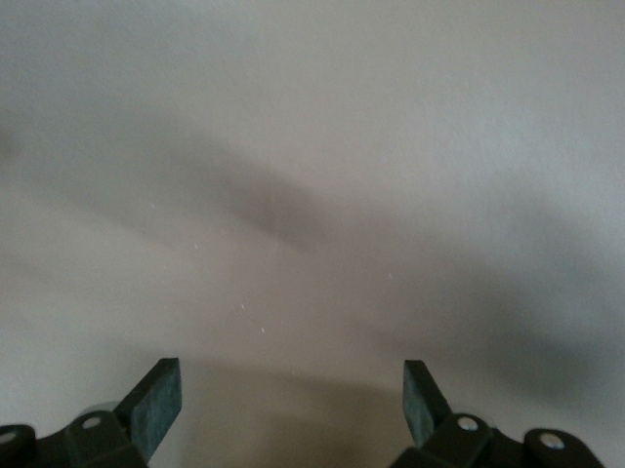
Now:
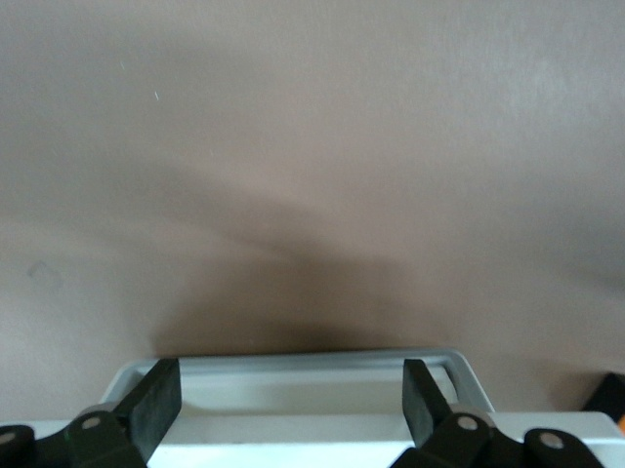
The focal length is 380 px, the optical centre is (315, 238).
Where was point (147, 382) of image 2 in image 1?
on the gripper
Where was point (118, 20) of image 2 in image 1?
[250, 279]
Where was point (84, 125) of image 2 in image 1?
[198, 336]
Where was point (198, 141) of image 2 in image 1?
[286, 363]
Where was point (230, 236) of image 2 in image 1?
[290, 427]
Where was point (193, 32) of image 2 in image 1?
[305, 297]
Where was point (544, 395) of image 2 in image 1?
out of view
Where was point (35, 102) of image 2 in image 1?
[165, 315]
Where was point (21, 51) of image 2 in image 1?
[168, 283]
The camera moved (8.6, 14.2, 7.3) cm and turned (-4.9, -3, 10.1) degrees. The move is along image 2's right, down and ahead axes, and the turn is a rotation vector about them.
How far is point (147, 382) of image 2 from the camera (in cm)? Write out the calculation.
Same point in image 1: it moves with the camera, so can't triangulate
Estimated depth ~ 12.8 cm
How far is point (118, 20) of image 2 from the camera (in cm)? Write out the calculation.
Same point in image 1: (250, 279)
Lens distortion: small
Corrected for the turn = (250, 279) rotated by (4.9, 3, -10.1) degrees = (276, 255)
Disparity in y = 255 - 20 = 235 px
Pixels from centre = 255 - 238 = 17 px
Depth = (focal length * move down - pixels from centre * move ahead) / disparity = (380 * 14.2 - 17 * 7.3) / 235 = (5396 - 124.1) / 235 = 5271.9 / 235 = 22.4 cm
